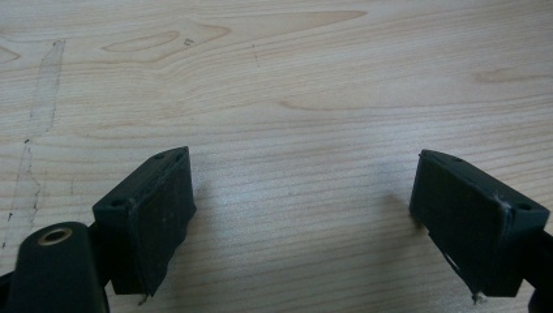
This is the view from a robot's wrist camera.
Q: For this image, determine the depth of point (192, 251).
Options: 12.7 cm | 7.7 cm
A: 12.7 cm
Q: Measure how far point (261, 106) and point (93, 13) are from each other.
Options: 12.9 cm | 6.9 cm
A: 12.9 cm
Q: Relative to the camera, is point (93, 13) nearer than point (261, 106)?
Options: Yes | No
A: No
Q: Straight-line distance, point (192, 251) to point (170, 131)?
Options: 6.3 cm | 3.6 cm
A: 6.3 cm
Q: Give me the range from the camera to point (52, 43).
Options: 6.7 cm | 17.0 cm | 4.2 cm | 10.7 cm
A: 17.0 cm
